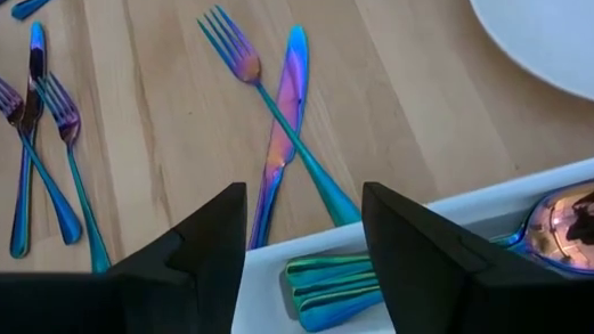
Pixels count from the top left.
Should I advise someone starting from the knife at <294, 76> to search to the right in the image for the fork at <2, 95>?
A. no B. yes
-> A.
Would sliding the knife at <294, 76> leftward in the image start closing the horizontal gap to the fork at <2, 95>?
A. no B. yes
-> B.
